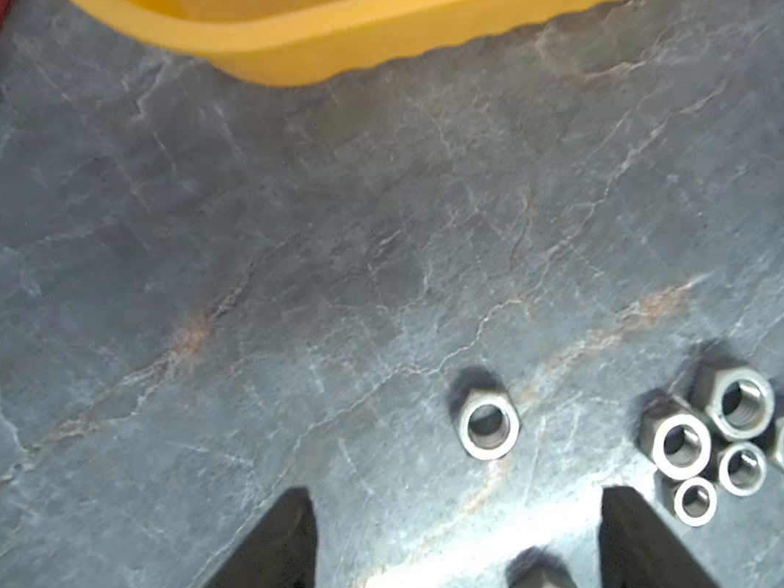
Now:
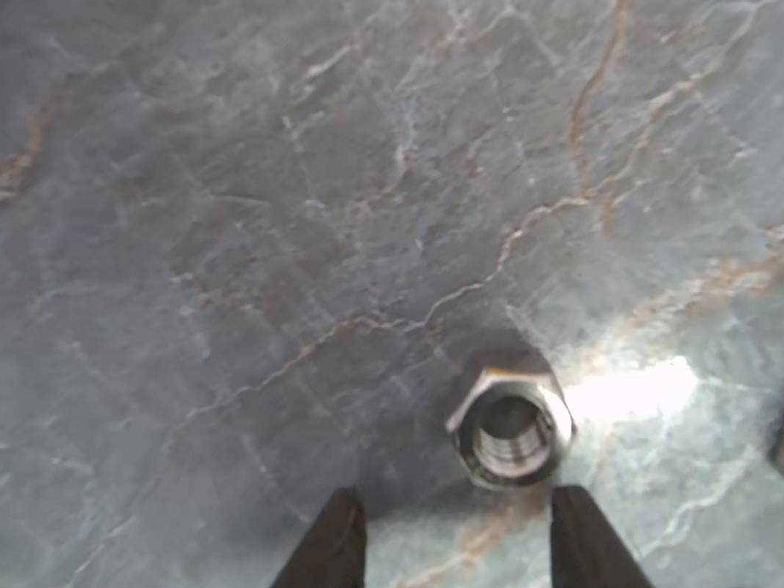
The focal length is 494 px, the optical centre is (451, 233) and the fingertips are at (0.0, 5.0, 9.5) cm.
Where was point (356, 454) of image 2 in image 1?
[401, 449]
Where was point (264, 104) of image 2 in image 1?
[358, 259]
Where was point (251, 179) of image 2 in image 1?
[350, 295]
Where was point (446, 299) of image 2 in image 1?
[450, 356]
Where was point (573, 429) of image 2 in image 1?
[520, 430]
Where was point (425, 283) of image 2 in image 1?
[439, 347]
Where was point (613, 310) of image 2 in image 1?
[539, 359]
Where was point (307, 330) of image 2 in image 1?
[376, 375]
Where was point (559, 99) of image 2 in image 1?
[503, 251]
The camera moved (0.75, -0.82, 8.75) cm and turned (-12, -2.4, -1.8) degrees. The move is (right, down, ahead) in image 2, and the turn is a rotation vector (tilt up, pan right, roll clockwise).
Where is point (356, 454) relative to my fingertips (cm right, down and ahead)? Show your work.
Same point in image 1: (401, 449)
Lens distortion: small
Without the rotation = (401, 449) rotated by (12, 2.4, 1.8) degrees = (420, 333)
Shift in y = 333 - 454 = -121 px
Pixels from centre = 333 - 233 = 100 px
Depth = (focal length · move down - pixels from centre · move ahead) / shift = (494 · (-0.82) - 100 · 8.75) / (-121) = (-405.08 - 875) / (-121) = -1280.08 / (-121) = 10.6 cm
Right of the camera ≈ -2.1 cm
Down from the camera ≈ 4.5 cm
From the fingertips = (right, down, depth) - fingertips = (-2.1, 4.5, 10.6) - (0.0, 5.0, 9.5) = (-2.1, -0.5, 1.1) cm
If I closed now, would that point be between the fingertips? maybe
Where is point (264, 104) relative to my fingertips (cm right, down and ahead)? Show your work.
Same point in image 1: (358, 259)
Lens distortion: small
Without the rotation = (358, 259) rotated by (12, 2.4, 1.8) degrees = (379, 152)
Shift in x = 379 - 264 = 115 px
Pixels from centre = 379 - 451 = -72 px
Depth = (focal length · move right - pixels from centre · move ahead) / shift = (494 · 0.75 - (-72) · 8.75) / 115 = (370.5 - (-630)) / 115 = 1000.5 / 115 = 8.7 cm
Right of the camera ≈ -3.3 cm
Down from the camera ≈ -2.1 cm
From the fingertips = (right, down, depth) - fingertips = (-3.3, -2.1, 8.7) - (0.0, 5.0, 9.5) = (-3.3, -7.1, -0.8) cm
If I closed now, would that point be between the fingertips? no
